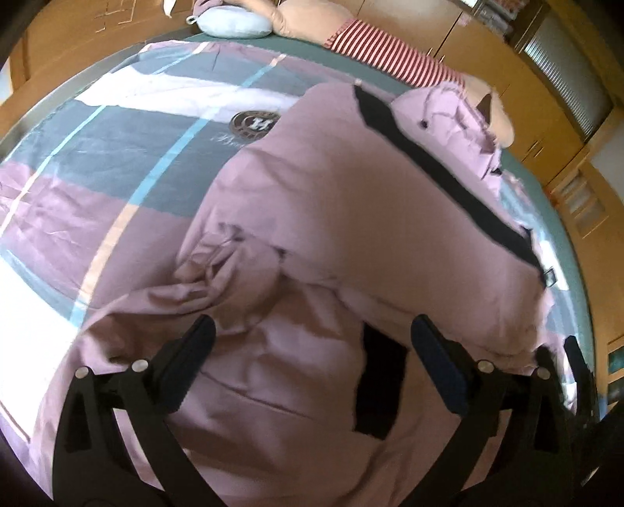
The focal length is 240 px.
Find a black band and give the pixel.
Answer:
(429, 164)

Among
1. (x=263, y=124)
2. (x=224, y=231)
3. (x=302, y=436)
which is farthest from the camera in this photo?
(x=263, y=124)

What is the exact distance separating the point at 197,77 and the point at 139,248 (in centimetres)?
35.4

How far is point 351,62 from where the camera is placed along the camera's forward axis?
2.014 feet

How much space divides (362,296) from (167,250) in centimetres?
15.2

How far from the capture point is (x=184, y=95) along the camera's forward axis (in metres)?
0.274

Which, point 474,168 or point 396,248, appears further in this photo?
point 474,168

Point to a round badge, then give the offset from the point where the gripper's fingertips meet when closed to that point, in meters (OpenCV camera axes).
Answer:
[256,124], offset (-0.073, -0.196, 0.146)

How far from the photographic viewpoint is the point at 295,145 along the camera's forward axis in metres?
0.168

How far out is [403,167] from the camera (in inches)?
7.02

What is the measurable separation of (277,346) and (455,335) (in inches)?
5.62

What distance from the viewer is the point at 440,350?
0.079 meters

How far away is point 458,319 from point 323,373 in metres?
0.117

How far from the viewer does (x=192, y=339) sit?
0.083 metres

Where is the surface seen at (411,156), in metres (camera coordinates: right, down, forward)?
(0.087, -0.081, 0.186)

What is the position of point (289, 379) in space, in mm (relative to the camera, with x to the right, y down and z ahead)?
(-13, 75, 122)

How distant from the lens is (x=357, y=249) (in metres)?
0.153

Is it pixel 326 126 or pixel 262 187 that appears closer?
pixel 262 187

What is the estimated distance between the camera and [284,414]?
10.6 centimetres
